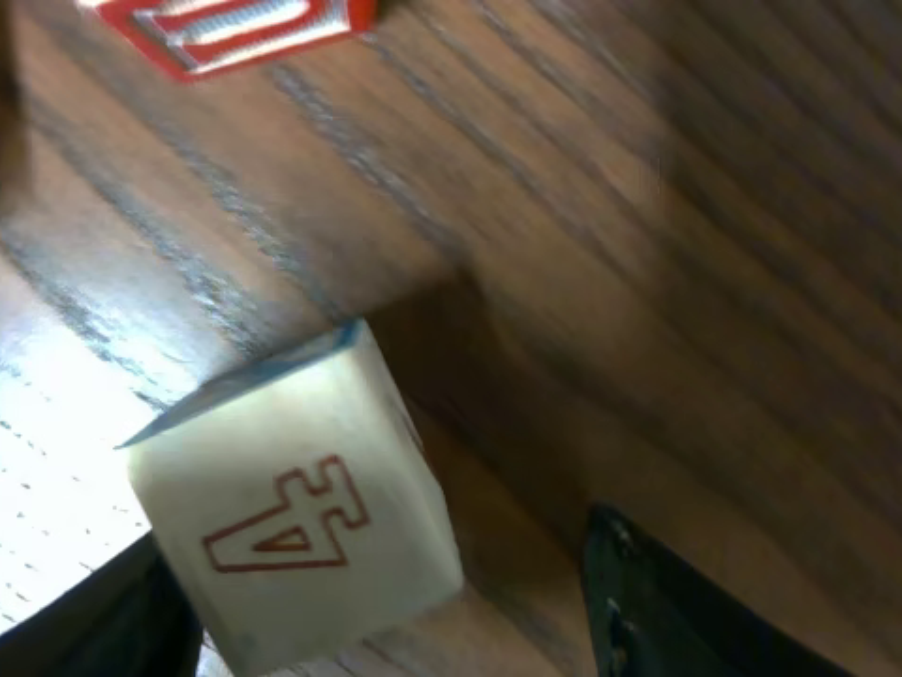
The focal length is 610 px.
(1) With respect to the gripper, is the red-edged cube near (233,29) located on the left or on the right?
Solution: left
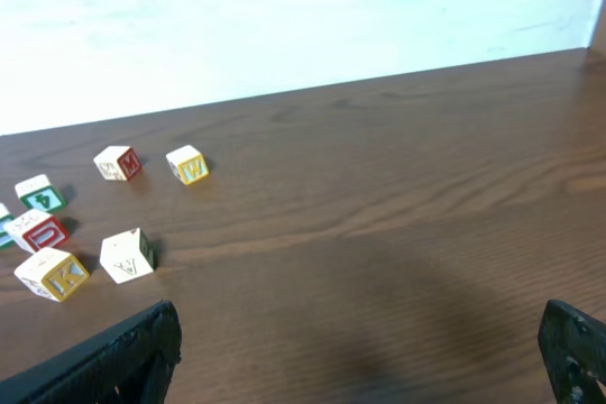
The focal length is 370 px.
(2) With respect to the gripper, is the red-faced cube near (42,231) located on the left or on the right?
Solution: left
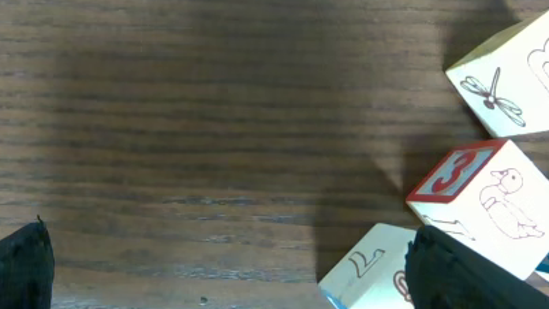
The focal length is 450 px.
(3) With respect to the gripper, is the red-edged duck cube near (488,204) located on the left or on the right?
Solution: right
